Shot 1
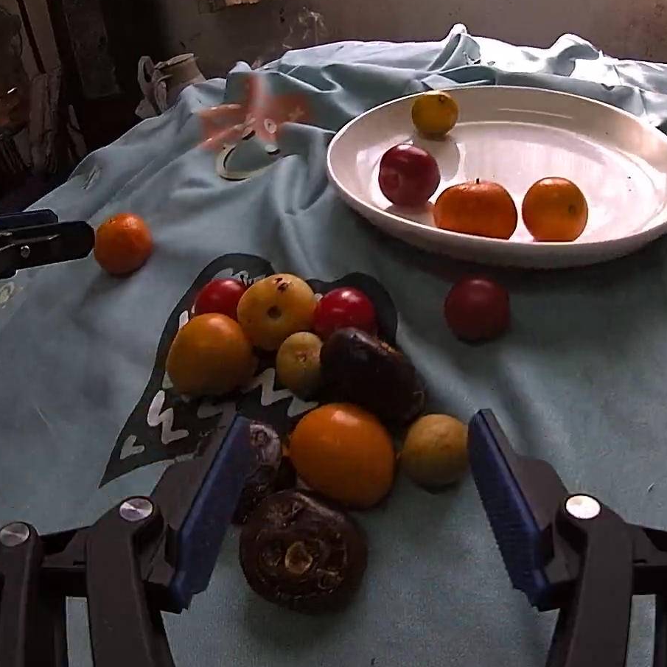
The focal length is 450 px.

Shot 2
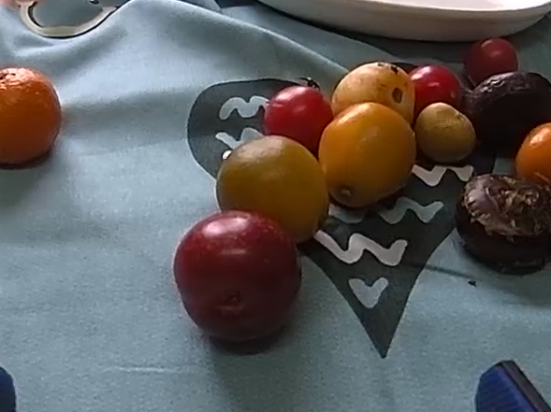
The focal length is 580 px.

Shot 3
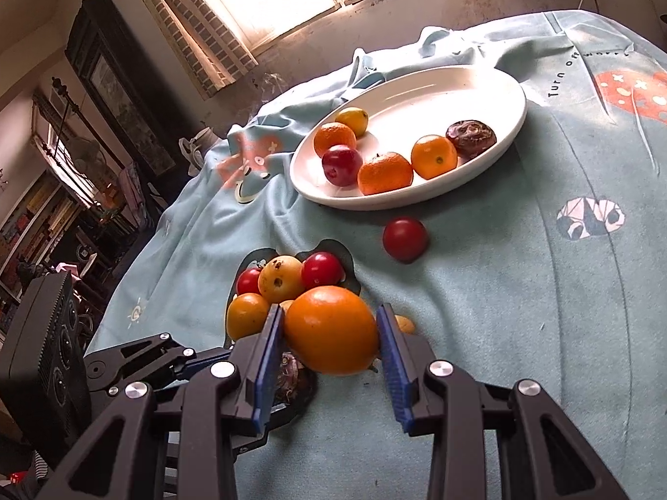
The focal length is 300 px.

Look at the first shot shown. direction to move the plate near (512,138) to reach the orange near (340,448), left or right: left
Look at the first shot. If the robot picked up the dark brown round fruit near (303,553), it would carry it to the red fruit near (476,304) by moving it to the right in the frame.
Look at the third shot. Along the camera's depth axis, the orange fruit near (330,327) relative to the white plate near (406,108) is closer.
